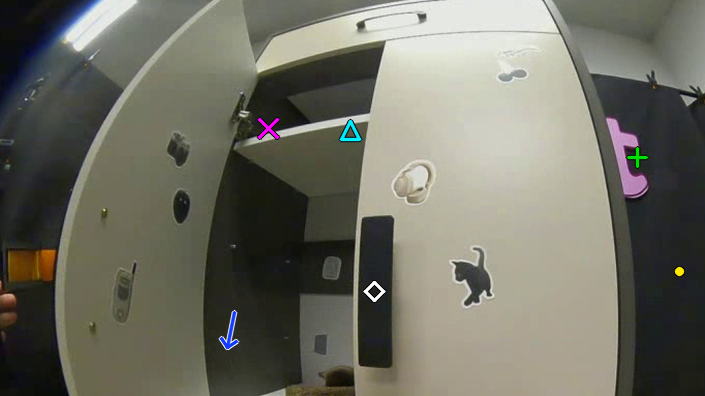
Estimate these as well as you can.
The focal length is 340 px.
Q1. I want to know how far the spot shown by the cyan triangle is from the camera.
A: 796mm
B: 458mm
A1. B: 458mm

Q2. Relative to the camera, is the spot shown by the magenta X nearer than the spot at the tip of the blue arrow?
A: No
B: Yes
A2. A: No

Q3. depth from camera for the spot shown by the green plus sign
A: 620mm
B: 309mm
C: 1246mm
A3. A: 620mm

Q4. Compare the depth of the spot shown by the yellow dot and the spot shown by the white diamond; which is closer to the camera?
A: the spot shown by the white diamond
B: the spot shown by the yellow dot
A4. A: the spot shown by the white diamond

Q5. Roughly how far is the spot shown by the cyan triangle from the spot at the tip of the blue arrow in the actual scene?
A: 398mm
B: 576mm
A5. A: 398mm

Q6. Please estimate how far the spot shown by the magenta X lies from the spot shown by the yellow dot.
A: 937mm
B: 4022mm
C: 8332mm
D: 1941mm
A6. A: 937mm

